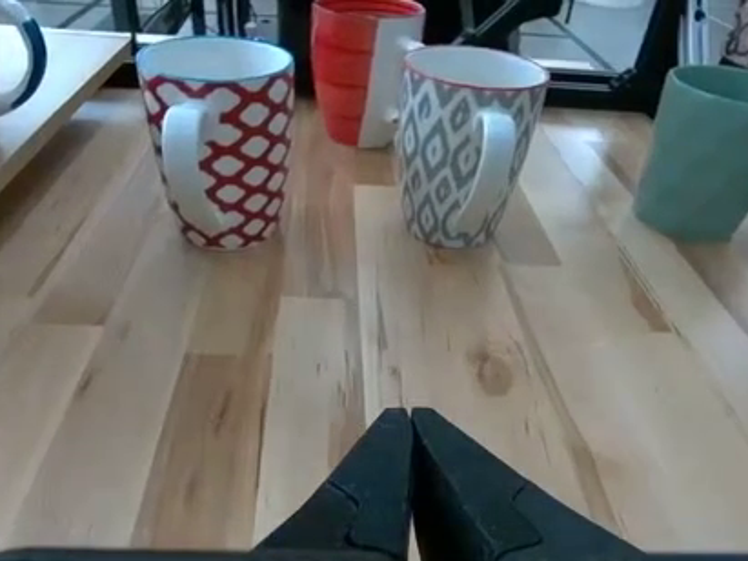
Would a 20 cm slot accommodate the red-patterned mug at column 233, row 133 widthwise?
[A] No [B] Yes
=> B
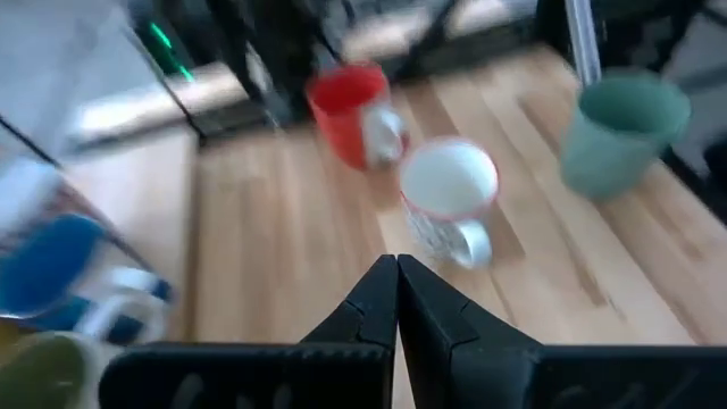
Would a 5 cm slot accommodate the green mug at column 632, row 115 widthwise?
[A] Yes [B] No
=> B
